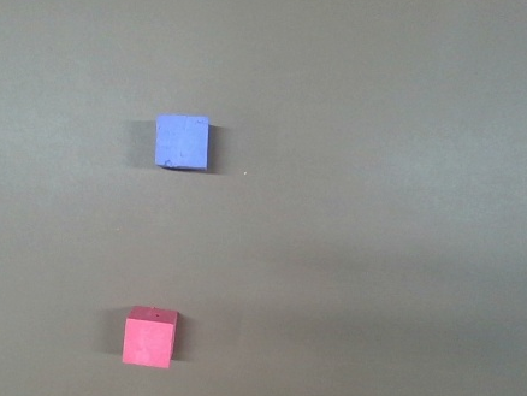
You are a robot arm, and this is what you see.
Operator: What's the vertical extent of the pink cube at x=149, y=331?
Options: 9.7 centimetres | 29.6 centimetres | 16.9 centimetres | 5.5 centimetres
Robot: 5.5 centimetres
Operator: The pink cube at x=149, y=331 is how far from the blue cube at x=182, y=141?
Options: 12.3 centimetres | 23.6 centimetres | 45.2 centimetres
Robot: 23.6 centimetres
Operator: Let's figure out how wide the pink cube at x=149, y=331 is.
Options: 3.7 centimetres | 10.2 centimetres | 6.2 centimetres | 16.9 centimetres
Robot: 6.2 centimetres
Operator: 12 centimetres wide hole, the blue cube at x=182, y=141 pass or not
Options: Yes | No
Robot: Yes
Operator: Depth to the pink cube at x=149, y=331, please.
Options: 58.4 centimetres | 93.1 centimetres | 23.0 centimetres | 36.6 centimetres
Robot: 58.4 centimetres
